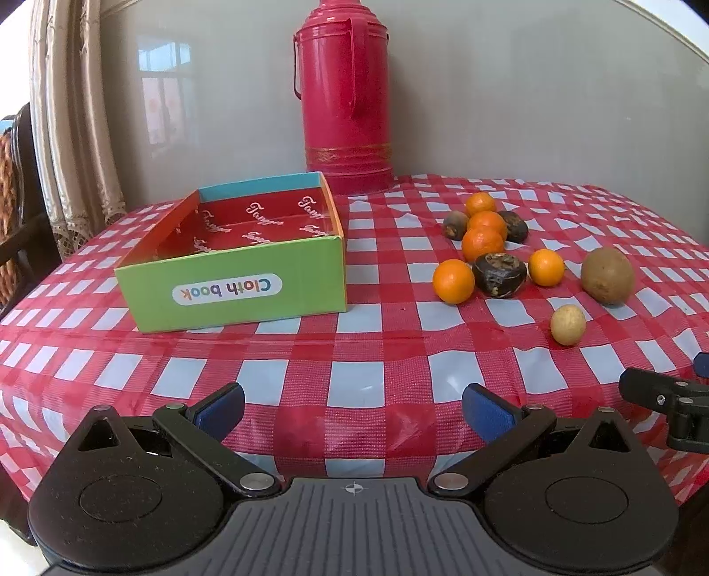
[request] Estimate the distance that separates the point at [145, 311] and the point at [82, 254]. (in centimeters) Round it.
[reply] Around 35 cm.
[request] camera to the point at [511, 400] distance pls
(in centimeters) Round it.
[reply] Around 16 cm.
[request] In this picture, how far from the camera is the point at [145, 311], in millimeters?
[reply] Around 207 mm.
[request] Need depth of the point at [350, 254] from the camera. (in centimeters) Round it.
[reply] Around 32 cm.
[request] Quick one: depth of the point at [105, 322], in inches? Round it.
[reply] Around 9 in.
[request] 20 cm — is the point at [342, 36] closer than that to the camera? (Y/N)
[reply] N.
